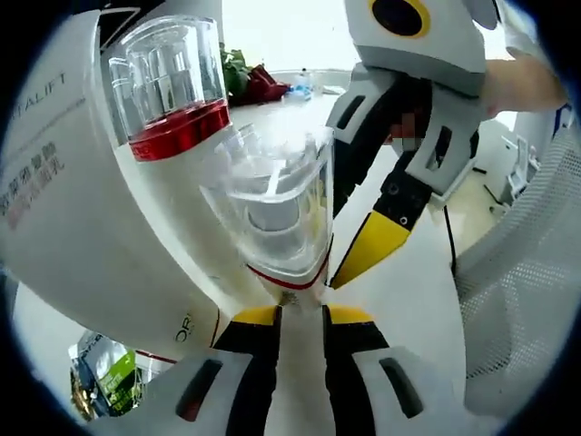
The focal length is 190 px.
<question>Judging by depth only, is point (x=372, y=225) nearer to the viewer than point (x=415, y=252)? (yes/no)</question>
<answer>yes</answer>
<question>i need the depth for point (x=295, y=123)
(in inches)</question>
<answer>approximately 17.4 in</answer>
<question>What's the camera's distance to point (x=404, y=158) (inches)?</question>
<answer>approximately 3.1 in</answer>
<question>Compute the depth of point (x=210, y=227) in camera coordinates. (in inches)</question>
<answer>approximately 3.0 in</answer>
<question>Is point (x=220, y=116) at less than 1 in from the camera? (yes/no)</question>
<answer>no</answer>
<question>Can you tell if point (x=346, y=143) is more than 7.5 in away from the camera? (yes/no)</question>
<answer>no</answer>
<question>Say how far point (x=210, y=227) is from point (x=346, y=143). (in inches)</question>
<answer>approximately 3.1 in</answer>
